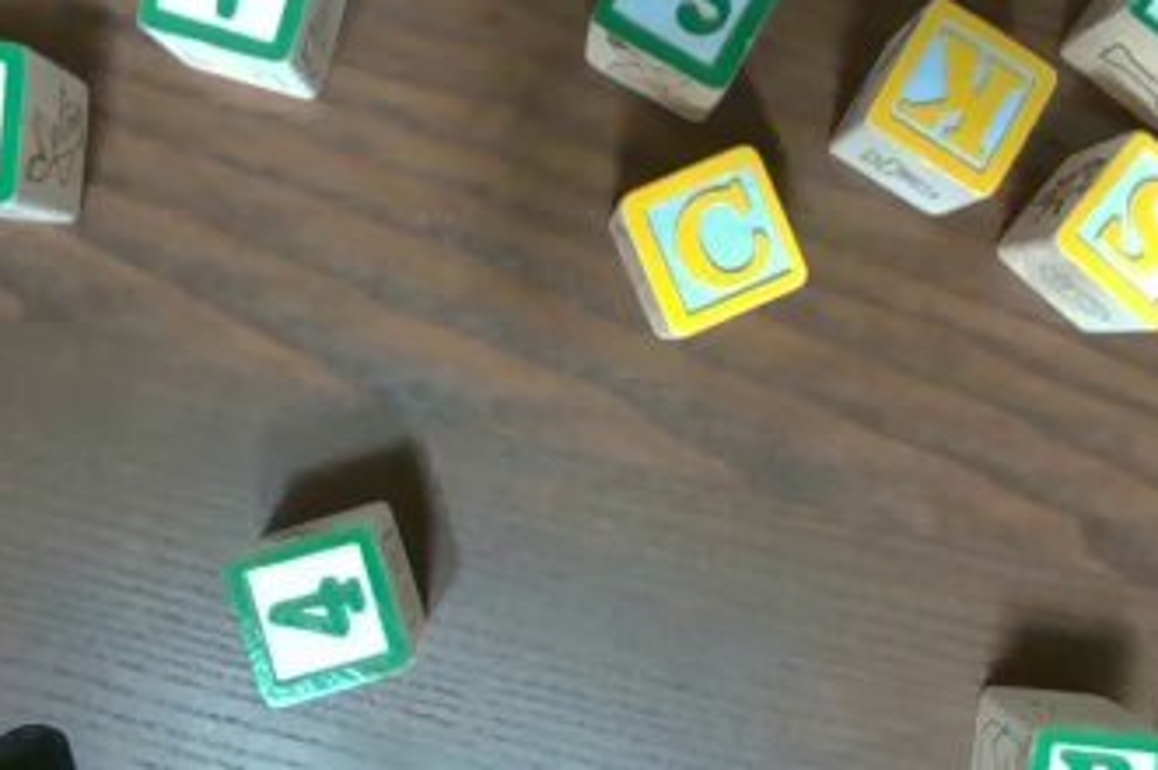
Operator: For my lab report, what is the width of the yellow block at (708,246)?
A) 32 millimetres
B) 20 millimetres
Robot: A)
